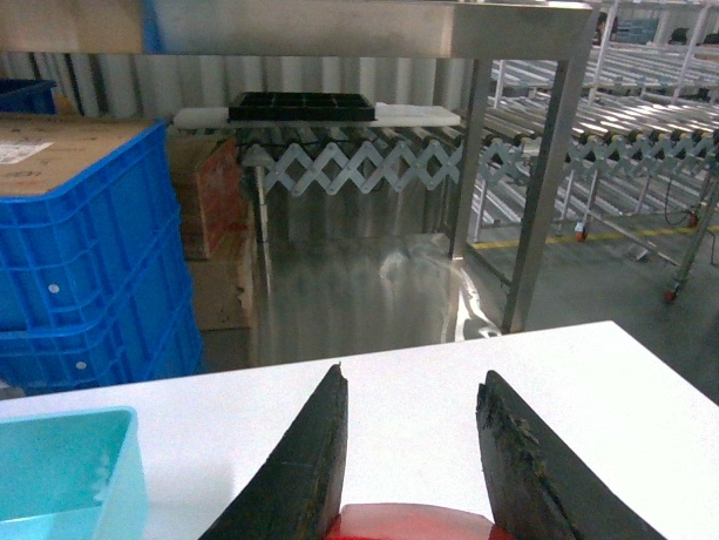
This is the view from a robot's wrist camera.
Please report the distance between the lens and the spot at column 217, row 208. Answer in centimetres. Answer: Roughly 105.0 centimetres from the viewpoint.
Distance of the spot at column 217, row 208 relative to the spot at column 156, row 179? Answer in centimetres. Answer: About 27.4 centimetres apart.
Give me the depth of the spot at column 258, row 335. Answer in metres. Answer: 1.084 metres from the camera.
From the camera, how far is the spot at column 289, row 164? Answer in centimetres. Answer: Depth: 146.9 centimetres.
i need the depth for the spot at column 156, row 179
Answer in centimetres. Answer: Roughly 77.7 centimetres from the viewpoint.
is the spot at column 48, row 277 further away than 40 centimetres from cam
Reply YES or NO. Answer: YES.
